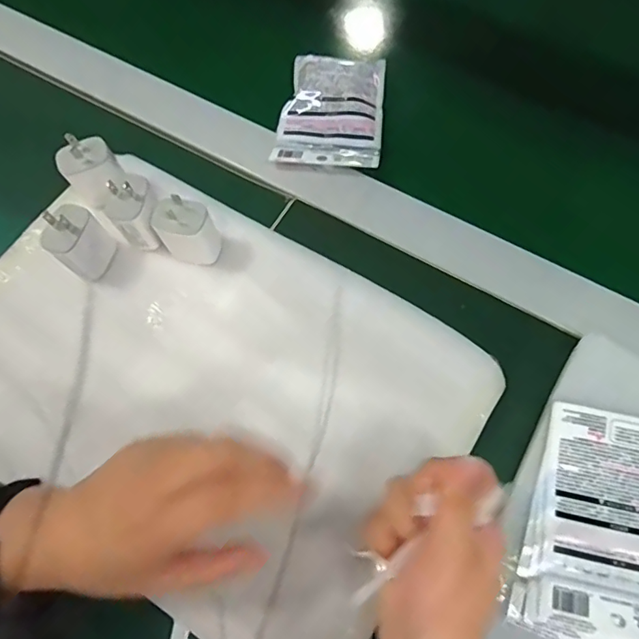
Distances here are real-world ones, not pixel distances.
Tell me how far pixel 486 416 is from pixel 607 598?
0.131 meters

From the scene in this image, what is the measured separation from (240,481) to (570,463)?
231mm

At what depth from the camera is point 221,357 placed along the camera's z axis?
1.301 feet

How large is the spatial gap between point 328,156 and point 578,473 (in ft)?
1.066

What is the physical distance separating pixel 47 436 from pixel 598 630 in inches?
16.95

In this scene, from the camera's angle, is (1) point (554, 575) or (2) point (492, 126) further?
(2) point (492, 126)

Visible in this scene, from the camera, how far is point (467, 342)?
37.4 cm

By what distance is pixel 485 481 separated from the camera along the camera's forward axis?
0.903ft

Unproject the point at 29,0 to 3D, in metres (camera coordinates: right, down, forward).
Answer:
(-0.412, -0.453, 0.743)

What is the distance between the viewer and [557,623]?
0.305 m

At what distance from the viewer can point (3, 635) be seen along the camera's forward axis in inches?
10.88

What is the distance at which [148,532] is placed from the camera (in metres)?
0.242

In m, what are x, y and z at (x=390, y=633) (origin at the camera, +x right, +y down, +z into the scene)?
(0.037, 0.165, 0.260)

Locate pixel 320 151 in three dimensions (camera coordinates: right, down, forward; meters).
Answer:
(0.001, -0.152, 0.463)

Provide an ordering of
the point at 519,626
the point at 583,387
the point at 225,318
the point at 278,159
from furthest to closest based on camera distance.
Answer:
the point at 278,159 → the point at 225,318 → the point at 583,387 → the point at 519,626

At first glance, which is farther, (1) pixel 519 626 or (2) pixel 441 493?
(1) pixel 519 626

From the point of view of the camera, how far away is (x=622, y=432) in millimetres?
346

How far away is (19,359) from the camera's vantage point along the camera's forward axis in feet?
1.440

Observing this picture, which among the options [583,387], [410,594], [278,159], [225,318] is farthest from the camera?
[278,159]

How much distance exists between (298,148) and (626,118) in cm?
37.5

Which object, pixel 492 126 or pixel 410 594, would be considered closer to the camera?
pixel 410 594

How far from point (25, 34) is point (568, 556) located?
2.376 ft

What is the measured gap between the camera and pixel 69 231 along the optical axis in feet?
1.253
